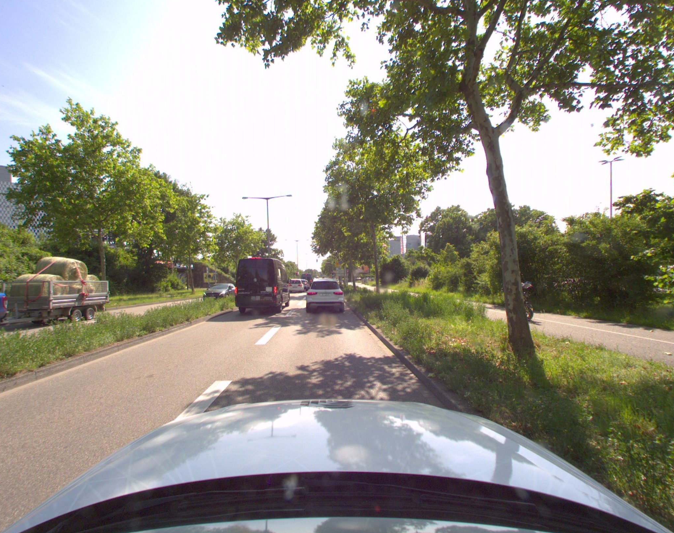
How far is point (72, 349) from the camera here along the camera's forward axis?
5.77m

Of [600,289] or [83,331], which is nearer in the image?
[83,331]

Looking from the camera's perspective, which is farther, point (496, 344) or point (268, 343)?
point (268, 343)

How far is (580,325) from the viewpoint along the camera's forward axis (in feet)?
32.1

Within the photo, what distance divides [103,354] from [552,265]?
716 inches

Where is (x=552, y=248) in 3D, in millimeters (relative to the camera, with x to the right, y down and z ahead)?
(9119, -745, 14097)

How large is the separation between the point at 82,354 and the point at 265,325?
5.61m

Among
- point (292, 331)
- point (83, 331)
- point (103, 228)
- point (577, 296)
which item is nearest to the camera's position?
point (83, 331)

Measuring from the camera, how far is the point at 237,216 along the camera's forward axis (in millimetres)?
52809

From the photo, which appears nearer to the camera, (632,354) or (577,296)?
(632,354)

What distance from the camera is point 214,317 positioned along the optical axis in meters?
13.0

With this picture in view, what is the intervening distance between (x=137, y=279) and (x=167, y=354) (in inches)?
1735

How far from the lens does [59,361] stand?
5357 mm

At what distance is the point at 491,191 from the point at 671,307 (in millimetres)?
9398

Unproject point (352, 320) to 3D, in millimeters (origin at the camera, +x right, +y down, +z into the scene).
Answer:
(528, 2020, 12078)

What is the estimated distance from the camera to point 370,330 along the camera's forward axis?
31.4 feet

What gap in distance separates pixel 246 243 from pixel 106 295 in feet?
124

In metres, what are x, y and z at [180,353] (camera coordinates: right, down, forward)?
(-3.35, 1.83, 6.54)

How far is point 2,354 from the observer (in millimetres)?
4467

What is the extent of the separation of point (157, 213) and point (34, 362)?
713 inches

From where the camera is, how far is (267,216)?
33.0 metres

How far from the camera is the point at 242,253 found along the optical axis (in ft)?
181

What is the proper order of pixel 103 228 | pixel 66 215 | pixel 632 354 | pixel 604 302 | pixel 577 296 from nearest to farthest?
pixel 632 354
pixel 604 302
pixel 577 296
pixel 66 215
pixel 103 228
